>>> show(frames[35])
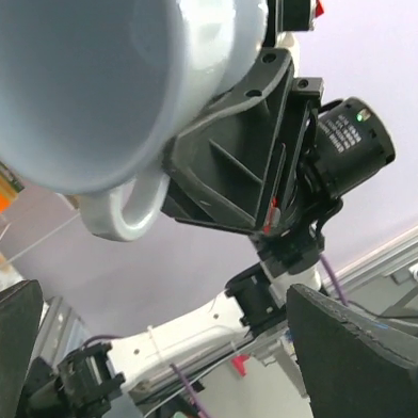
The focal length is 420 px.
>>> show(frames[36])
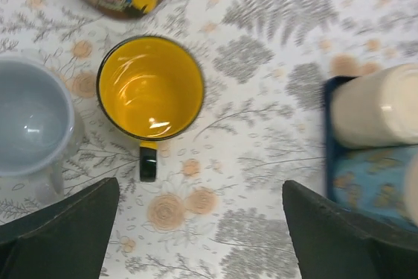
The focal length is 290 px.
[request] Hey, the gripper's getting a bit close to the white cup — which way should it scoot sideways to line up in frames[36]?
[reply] Right
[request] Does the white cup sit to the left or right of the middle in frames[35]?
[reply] Left
